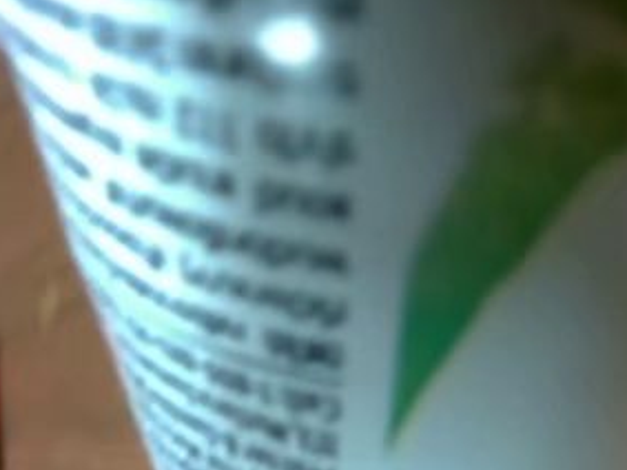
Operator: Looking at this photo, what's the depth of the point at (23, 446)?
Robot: 44.2 cm
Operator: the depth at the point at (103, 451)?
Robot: 40.5 cm
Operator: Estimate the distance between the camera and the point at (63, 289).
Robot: 42.6 cm
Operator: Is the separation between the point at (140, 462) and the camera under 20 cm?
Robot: No
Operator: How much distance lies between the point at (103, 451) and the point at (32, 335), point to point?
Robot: 8.5 cm
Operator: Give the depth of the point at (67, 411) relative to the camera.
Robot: 42.1 cm
